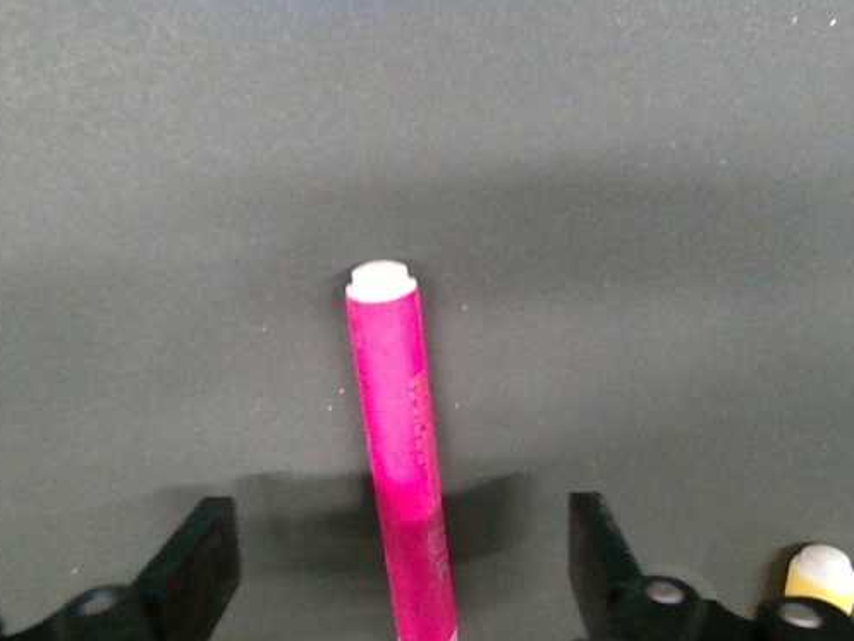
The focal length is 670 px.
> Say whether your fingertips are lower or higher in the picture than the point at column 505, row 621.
Higher
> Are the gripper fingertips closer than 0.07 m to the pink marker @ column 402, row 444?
Yes
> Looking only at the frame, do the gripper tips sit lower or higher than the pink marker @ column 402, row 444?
Lower
